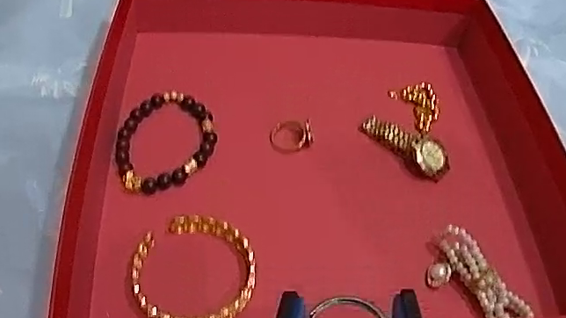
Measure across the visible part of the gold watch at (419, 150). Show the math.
Actual size ≈ 5.4 cm
Endpoints: (375, 116), (447, 171)
Size in the image = √((447 - 375)² + (171 - 116)²) = 91 px
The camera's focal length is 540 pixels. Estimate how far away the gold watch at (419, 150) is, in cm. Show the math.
Distance from the camera = focal length · actual size / size in the image = 540 · 5.4 / 91 = 32.0 cm
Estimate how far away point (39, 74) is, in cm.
30.7
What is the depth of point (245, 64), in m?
0.338
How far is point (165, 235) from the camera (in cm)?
24.9
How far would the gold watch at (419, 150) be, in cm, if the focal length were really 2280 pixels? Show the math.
Distance from the camera = focal length · actual size / size in the image = 2280 · 5.4 / 91 = 135.3 cm
